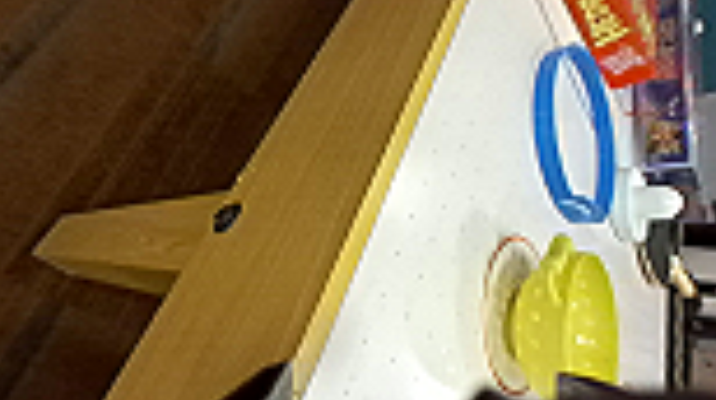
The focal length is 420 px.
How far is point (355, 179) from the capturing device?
0.21 meters

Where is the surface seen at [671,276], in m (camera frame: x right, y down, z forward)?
(0.537, 0.132, 0.735)

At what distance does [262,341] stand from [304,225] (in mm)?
61

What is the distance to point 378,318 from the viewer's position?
22.4 cm

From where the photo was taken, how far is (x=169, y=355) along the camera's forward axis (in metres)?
0.22

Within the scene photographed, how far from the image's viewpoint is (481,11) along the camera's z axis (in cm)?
33.8

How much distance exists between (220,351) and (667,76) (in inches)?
30.40

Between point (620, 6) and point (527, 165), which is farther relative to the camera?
point (620, 6)

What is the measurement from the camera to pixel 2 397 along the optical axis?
27.10 inches

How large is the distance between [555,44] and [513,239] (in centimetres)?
24.0

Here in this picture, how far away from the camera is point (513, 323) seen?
0.31 meters

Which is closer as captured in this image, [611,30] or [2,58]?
[611,30]

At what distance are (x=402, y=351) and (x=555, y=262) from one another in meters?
0.12

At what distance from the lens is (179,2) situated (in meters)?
0.96

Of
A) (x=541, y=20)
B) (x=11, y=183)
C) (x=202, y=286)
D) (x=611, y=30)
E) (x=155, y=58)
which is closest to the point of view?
(x=202, y=286)

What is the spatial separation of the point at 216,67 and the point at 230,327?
939 millimetres

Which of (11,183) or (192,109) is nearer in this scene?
(11,183)

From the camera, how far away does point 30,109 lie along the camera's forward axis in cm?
74.8

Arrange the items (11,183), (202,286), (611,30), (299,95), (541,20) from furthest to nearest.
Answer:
(11,183) > (611,30) > (541,20) > (299,95) > (202,286)

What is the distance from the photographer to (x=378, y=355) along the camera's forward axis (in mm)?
221

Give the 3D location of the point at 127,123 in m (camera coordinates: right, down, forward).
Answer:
(-0.477, -0.159, 0.864)

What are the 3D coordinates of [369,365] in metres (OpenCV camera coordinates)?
(0.006, 0.085, 0.216)

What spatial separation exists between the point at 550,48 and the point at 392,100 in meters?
0.28
